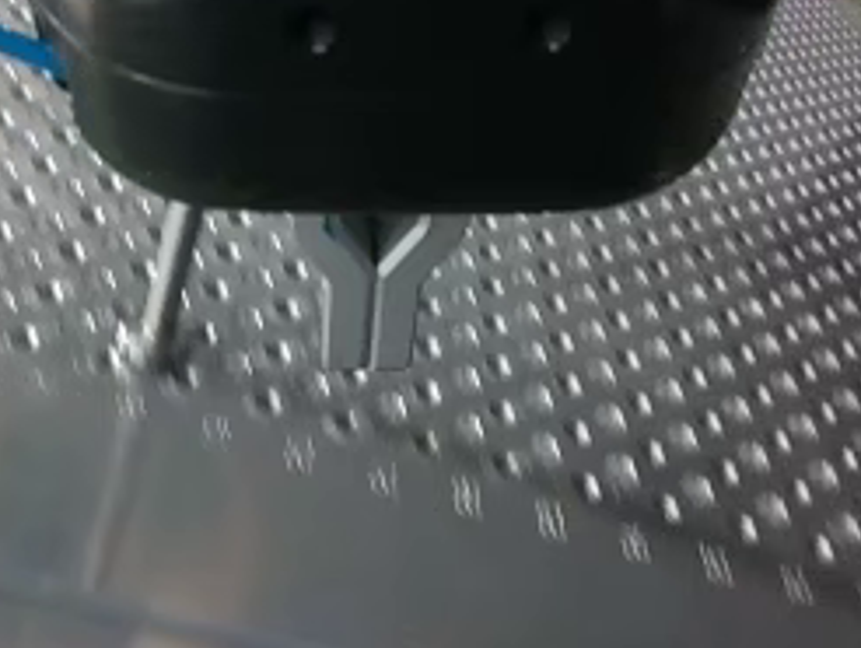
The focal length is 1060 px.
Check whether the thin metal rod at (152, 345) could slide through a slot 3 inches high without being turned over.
yes
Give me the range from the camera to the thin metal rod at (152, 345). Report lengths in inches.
10.0
